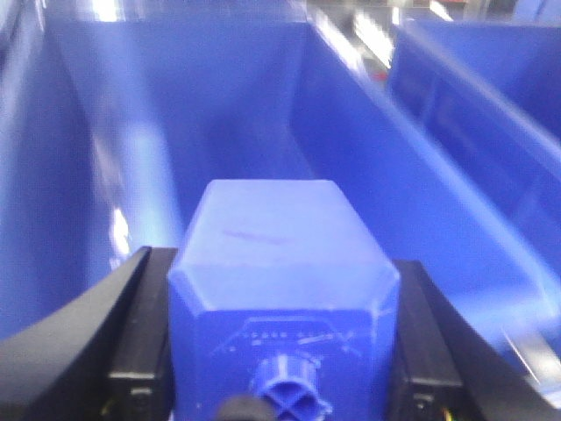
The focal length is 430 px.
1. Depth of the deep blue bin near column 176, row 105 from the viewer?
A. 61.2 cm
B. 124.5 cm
A
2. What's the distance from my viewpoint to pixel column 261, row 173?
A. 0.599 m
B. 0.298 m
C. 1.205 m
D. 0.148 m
A
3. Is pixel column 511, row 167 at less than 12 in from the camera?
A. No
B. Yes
A
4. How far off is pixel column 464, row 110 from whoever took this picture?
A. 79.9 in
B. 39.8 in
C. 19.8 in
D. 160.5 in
C
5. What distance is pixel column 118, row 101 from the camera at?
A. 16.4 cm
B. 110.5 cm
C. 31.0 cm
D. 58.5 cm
D
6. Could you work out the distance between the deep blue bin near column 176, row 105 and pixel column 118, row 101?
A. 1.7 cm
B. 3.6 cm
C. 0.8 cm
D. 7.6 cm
D
